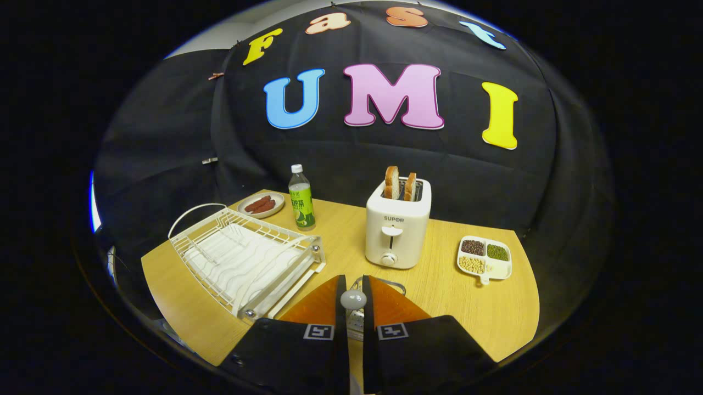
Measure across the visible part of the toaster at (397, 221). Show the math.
Actual span ≈ 11.3 cm
Endpoints: (366, 218), (426, 225)
Span in pixels = √((426 − 366)² + (225 − 218)²) = 60 px
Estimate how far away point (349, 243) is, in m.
0.462
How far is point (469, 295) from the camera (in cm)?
26.1
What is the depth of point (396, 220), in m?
0.305
